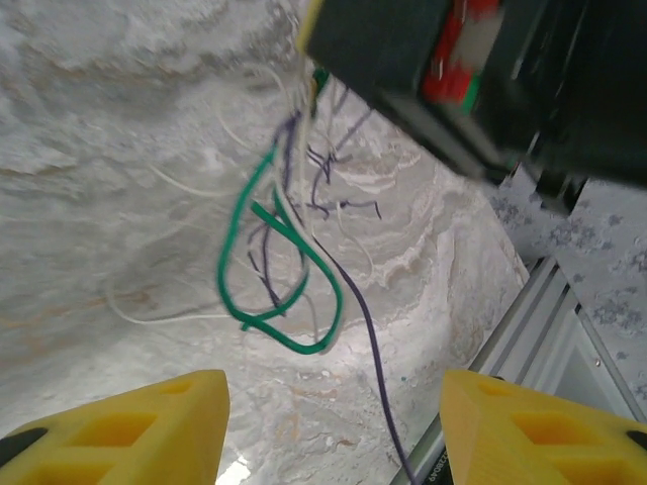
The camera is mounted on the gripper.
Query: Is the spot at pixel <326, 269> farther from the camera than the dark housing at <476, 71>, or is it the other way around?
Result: the spot at pixel <326, 269>
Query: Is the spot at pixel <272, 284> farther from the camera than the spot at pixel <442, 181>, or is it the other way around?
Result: the spot at pixel <442, 181>
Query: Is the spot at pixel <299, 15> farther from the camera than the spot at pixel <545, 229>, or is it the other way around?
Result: the spot at pixel <545, 229>
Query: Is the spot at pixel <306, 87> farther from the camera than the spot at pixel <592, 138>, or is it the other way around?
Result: the spot at pixel <306, 87>
